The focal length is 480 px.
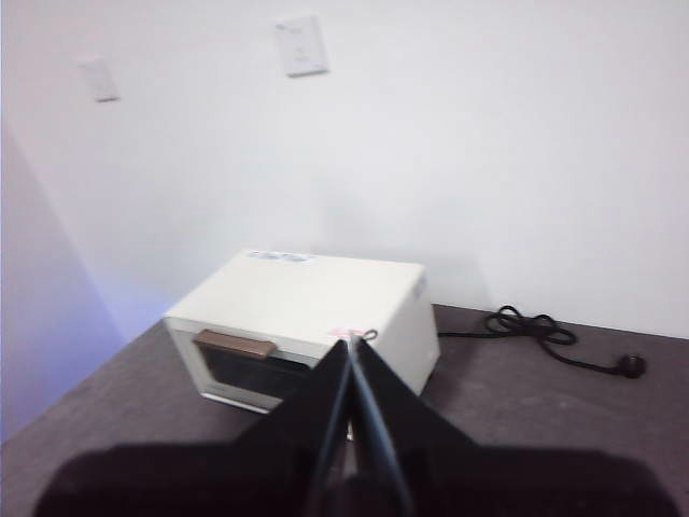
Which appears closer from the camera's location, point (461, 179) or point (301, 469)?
point (301, 469)

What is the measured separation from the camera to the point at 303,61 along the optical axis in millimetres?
815

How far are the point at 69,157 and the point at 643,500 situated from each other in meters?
1.481

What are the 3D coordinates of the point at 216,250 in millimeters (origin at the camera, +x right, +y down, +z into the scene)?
(-337, -16, 1201)

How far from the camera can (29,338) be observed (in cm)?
145.4

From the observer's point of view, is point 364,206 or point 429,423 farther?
point 364,206

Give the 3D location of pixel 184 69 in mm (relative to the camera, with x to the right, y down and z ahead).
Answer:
(-325, -362, 942)

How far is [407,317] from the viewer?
2.224ft

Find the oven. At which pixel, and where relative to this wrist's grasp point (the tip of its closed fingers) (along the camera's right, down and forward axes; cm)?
(313, 317), offset (-5.3, 5.6, 52.7)

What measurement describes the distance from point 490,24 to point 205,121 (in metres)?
0.587

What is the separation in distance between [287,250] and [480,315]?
1.443ft

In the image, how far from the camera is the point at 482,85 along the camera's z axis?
709mm

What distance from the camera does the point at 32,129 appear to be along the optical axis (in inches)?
50.97

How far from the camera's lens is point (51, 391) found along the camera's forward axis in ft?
5.015

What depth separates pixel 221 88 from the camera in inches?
36.46

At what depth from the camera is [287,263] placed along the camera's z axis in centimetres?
80.6

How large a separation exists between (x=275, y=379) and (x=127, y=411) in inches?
13.74

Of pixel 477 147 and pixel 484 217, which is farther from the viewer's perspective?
pixel 484 217
